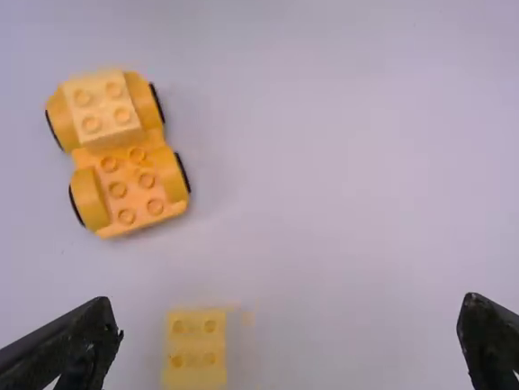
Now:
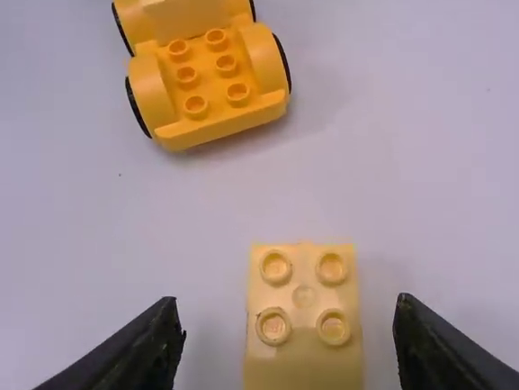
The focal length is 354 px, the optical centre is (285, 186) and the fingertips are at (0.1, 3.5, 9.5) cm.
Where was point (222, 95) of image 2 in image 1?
[143, 206]
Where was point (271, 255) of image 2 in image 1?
[178, 322]
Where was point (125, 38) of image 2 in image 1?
[58, 140]
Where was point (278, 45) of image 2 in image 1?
[180, 165]
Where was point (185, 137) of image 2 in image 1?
[117, 235]
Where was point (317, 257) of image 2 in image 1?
[203, 322]
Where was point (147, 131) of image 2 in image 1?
[85, 226]
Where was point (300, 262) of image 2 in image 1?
[194, 325]
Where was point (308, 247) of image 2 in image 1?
[199, 316]
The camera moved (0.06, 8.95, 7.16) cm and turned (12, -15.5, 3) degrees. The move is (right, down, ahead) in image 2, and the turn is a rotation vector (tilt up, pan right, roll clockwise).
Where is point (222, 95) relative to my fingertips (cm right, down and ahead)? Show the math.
In image 1: (143, 206)
Lens distortion: small
Corrected for the turn = (143, 206) rotated by (-12, 15.5, -3) degrees = (246, 284)
Disparity in y = 284 - 95 = 189 px
Pixels from centre = 284 - 186 = 98 px
Depth = (focal length * move down - pixels from centre * move ahead) / disparity = (354 * 8.95 - 98 * 7.16) / 189 = (3168.3 - 701.68) / 189 = 2466.62 / 189 = 13.1 cm
Right of the camera = (x - centre x) * depth / focal length = (222 - 285) * 13.1 / 354 = -2.3 cm
Down from the camera = (y - centre y) * depth / focal length = (95 - 186) * 13.1 / 354 = -3.4 cm
Offset = (right, down, depth) - fingertips = (-2.3, -3.4, 13.1) - (0.1, 3.5, 9.5) = (-2.4, -6.9, 3.6) cm
Between the fingers? no
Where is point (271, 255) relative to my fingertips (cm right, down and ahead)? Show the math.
In image 1: (178, 322)
Lens distortion: small
Corrected for the turn = (178, 322) rotated by (-12, 15.5, -3) degrees = (281, 411)
Disparity in y = 411 - 255 = 156 px
Pixels from centre = 411 - 186 = 225 px
Depth = (focal length * move down - pixels from centre * move ahead) / disparity = (354 * 8.95 - 225 * 7.16) / 156 = (3168.3 - 1611) / 156 = 1557.3 / 156 = 10.0 cm
Right of the camera = (x - centre x) * depth / focal length = (271 - 285) * 10.0 / 354 = -0.4 cm
Down from the camera = (y - centre y) * depth / focal length = (255 - 186) * 10.0 / 354 = 1.9 cm
Offset = (right, down, depth) - fingertips = (-0.4, 1.9, 10.0) - (0.1, 3.5, 9.5) = (-0.5, -1.6, 0.5) cm
Between the fingers? maybe
